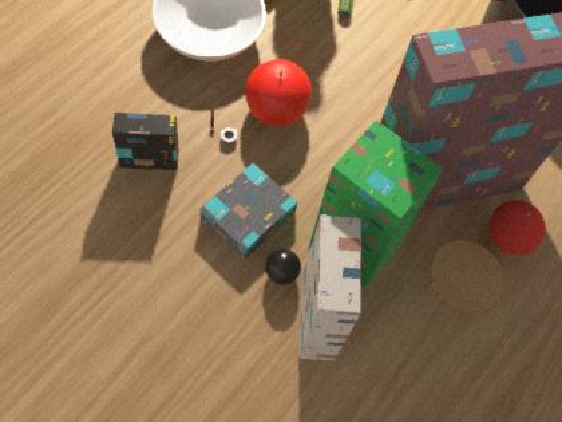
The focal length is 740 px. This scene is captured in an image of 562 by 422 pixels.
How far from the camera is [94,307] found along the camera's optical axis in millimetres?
810

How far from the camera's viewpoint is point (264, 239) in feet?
2.78

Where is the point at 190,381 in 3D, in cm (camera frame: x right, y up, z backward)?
(-9.2, -17.4, -78.6)

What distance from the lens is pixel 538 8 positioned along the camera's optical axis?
1036 mm

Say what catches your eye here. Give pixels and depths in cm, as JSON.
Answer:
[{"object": "box", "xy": [146, 141], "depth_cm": 82.3}]

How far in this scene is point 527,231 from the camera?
2.709ft

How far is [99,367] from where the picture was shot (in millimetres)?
785

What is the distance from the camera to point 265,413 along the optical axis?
0.78 m

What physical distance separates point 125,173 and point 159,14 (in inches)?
8.64

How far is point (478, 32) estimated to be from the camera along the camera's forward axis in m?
0.65

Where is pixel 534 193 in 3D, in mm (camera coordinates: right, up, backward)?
(316, 22, -911)

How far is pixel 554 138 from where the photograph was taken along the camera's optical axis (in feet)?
2.59
